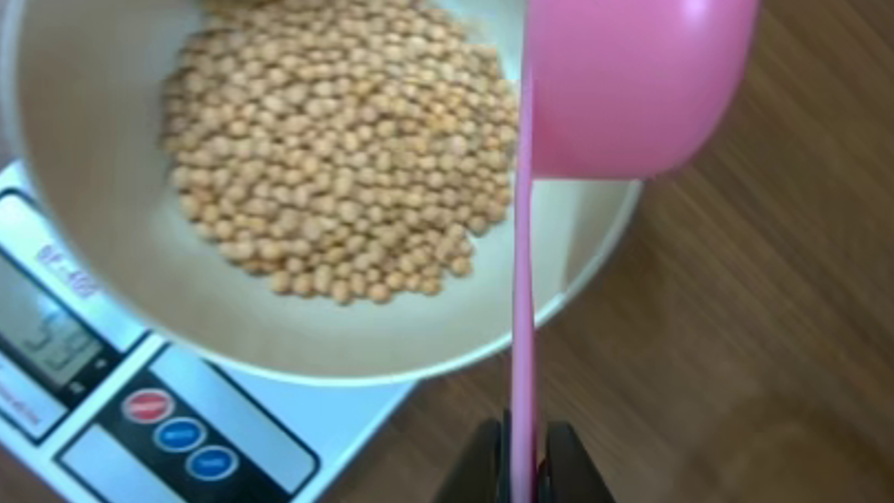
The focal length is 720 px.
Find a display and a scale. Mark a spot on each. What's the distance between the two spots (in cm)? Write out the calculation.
Display: pixel (29, 318), depth ≈ 23.3 cm
Scale: pixel (190, 448), depth ≈ 23.8 cm
Gap across the image ≈ 6.8 cm
Depth gap = 23.8 - 23.3 = 0.5 cm
Distance = √(gap across the image² + depth gap²) = √(6.8² + 0.5²) = 6.8 cm
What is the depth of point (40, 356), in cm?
23.3
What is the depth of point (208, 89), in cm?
23.0
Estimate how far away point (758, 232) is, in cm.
32.9
